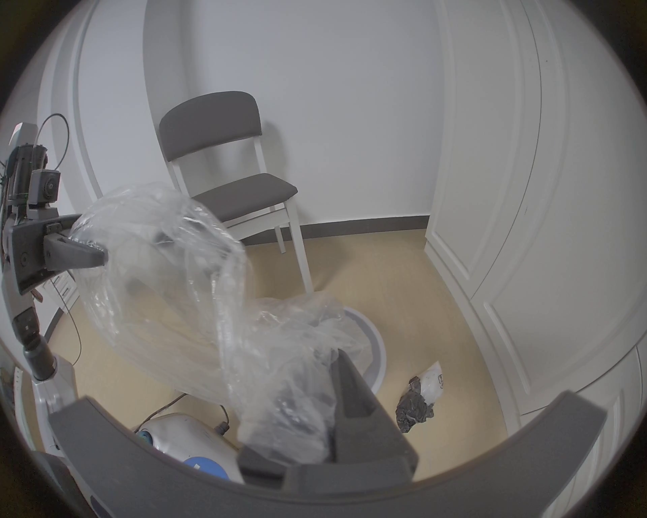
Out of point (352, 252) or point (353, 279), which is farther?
point (352, 252)

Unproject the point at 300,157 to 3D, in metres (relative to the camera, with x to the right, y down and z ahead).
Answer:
(-0.105, -0.477, 0.745)

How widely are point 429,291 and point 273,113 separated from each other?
3.324ft

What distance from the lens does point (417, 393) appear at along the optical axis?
0.318 metres

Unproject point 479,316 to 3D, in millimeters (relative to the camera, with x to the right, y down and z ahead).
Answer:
(498, 183, 420)

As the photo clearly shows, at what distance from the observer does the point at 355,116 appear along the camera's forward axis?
2.044 feet

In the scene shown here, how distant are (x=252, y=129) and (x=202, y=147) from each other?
20.2 centimetres

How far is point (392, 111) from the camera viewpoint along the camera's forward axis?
594 mm

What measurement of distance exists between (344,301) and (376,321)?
146 millimetres

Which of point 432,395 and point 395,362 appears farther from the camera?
point 395,362

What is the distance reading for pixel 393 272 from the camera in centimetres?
74.7

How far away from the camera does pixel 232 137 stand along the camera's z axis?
534mm

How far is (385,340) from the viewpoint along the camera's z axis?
517 mm

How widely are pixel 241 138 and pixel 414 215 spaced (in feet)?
3.129

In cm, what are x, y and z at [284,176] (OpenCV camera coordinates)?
(-18.9, -40.7, 80.1)

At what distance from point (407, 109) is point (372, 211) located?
21.29 inches

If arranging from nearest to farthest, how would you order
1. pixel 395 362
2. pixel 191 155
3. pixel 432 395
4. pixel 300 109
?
pixel 432 395
pixel 395 362
pixel 300 109
pixel 191 155

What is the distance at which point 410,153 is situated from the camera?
0.713m

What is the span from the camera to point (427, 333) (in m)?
0.508

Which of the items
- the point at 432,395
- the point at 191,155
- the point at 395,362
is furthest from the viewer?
the point at 191,155

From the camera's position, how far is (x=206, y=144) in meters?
0.500

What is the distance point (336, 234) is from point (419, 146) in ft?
2.140

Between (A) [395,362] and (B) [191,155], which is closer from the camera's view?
(A) [395,362]
